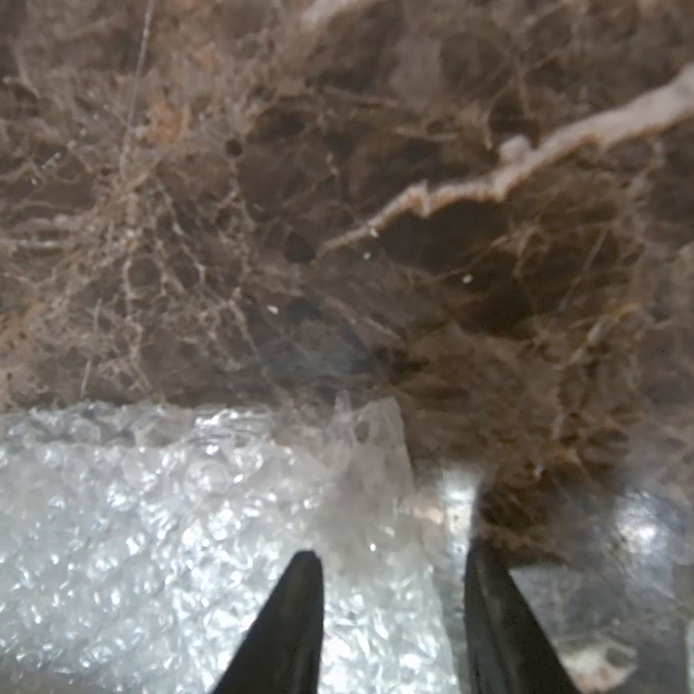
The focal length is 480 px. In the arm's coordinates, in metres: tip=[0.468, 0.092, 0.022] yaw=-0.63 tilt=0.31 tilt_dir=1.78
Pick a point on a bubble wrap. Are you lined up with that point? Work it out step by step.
Bubble wrap: pixel (35, 576)
Spot straight below the gripper: (404, 547)
Offset right in the picture ≈ -0.107 m
Offset up in the picture ≈ -0.030 m
Picture right, in the arm's axes = (cos(yaw), sin(yaw)) = (cos(-0.63), sin(-0.63)) = (0.808, -0.589)
Picture up, in the arm's axes = (-sin(yaw), cos(yaw)) = (0.589, 0.808)
Move = offset right × picture right + offset up × picture up = -0.107 × (0.808, -0.589) + (-0.030) × (0.589, 0.808) = (-0.104, 0.039) m
Target = tip + move = (0.468, 0.092) + (-0.104, 0.039) = (0.364, 0.131) m
Distance to move = √((-0.104)² + 0.039²) = 0.111 m
Lined up (within 0.02 m)? 0.111 ≥ 0.02, so no
